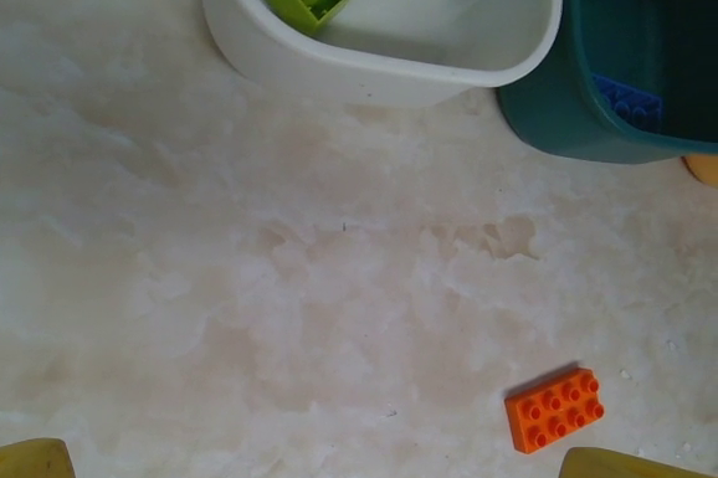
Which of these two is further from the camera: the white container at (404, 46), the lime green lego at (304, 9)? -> The white container
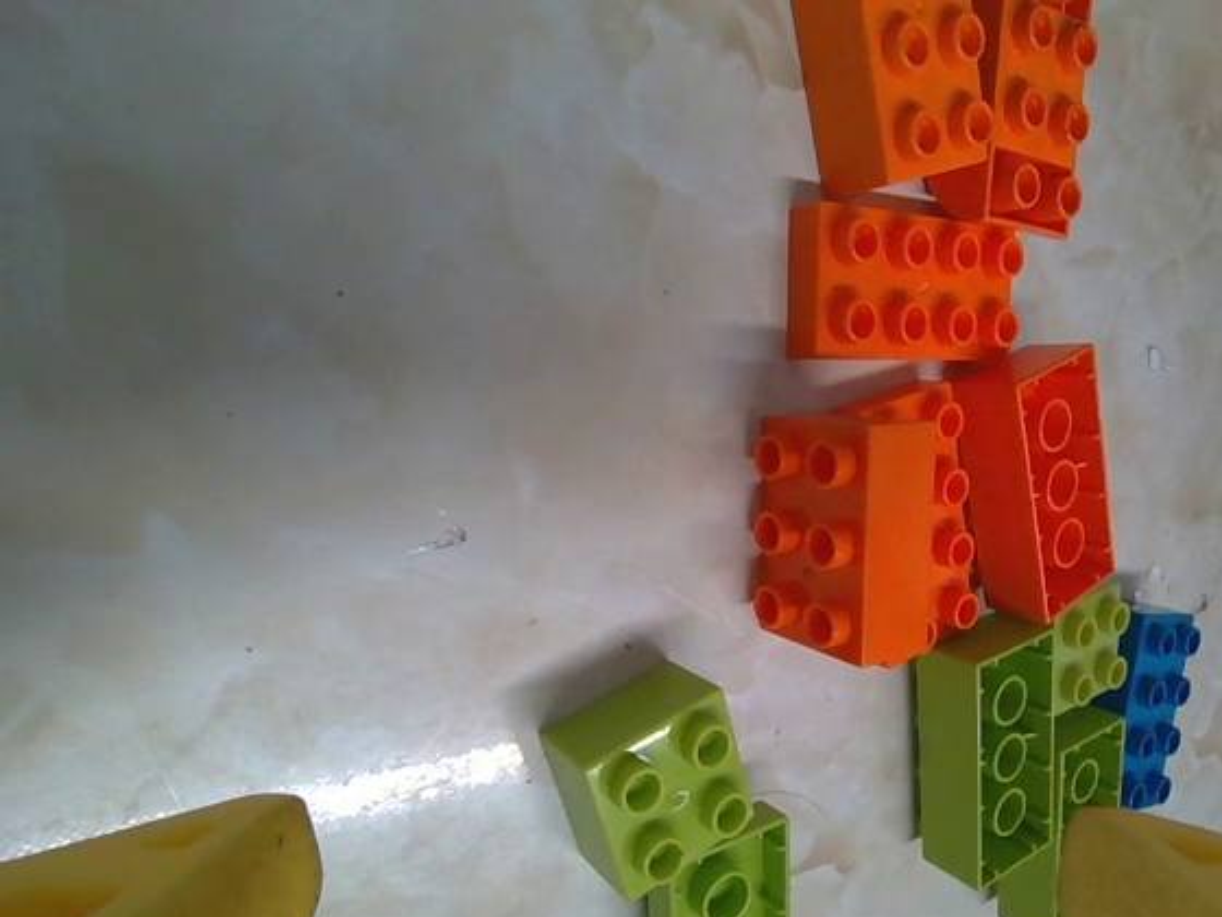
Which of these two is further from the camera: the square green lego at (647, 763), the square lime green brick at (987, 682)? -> The square lime green brick
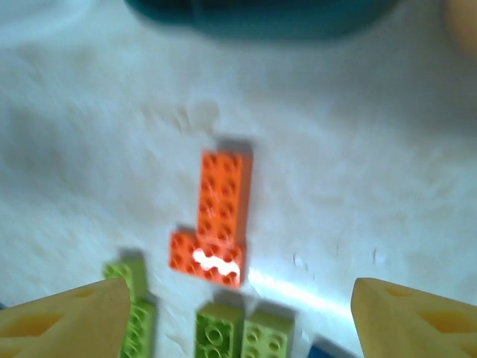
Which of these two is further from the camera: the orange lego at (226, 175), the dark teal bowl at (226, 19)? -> The orange lego
